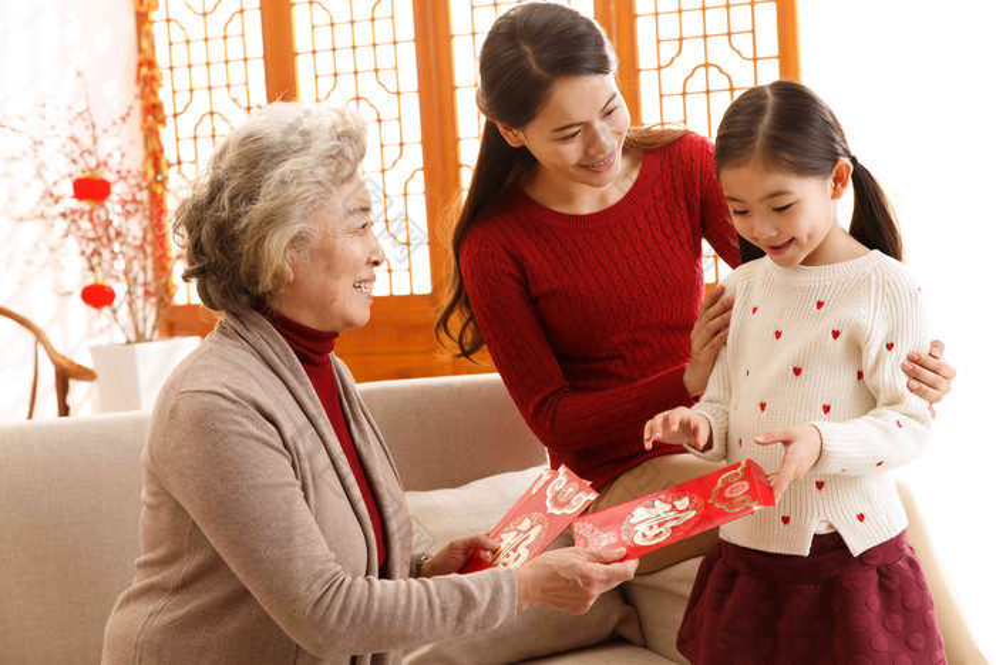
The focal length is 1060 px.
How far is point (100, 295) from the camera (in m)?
3.48
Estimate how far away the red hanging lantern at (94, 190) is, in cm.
341.8
